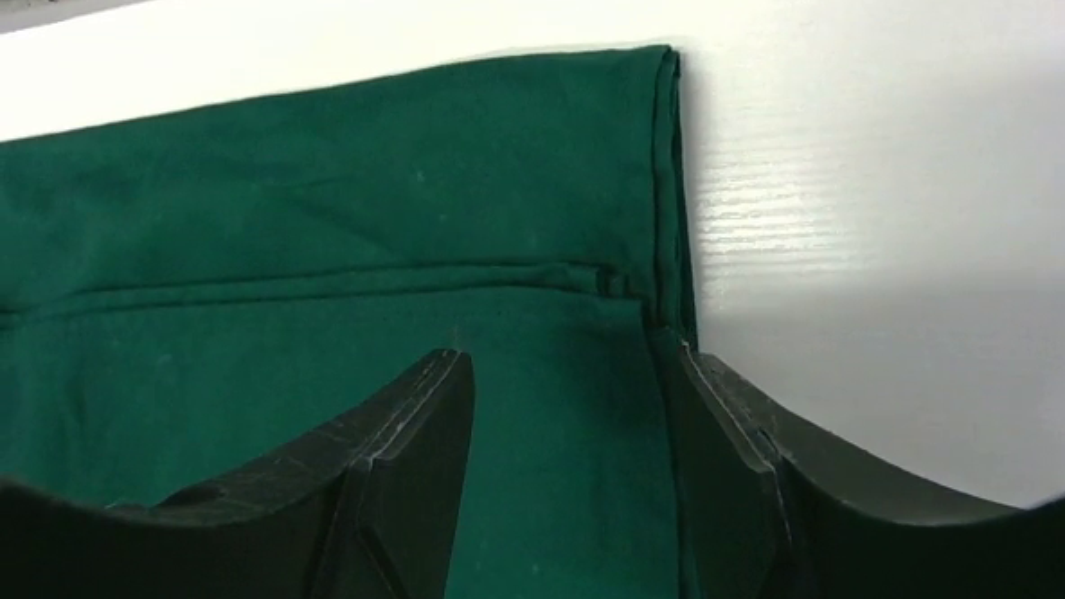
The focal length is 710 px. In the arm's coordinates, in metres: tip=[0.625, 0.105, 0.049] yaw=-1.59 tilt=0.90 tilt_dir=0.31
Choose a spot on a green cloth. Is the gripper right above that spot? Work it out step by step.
Green cloth: at (222, 270)
Where the gripper would land: (600, 341)
Error right in the picture ≈ -0.127 m
Error up in the picture ≈ 0.016 m
Picture right, in the arm's axes = (cos(yaw), sin(yaw)) = (cos(-1.59), sin(-1.59)) = (-0.019, -1.000)
Picture up, in the arm's axes = (-sin(yaw), cos(yaw)) = (1.000, -0.019)
Move = error right * picture right + error up * picture up = -0.127 * (-0.019, -1.000) + 0.016 * (1.000, -0.019) = (0.018, 0.127) m
Target = tip + move = (0.625, 0.105) + (0.018, 0.127) = (0.643, 0.232) m
Length of the move = sqrt(0.018^2 + 0.127^2) = 0.128 m
Lined up (within 0.02 m)? 0.128 >= 0.02, so no
